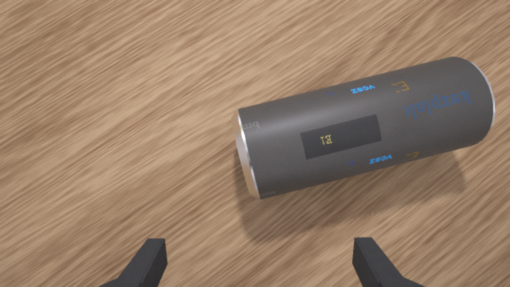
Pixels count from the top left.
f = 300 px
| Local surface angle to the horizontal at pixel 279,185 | 60 degrees |
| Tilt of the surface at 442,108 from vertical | 74 degrees |
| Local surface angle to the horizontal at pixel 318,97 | 37 degrees |
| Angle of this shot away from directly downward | 14 degrees |
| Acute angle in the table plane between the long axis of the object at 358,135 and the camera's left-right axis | 14 degrees |
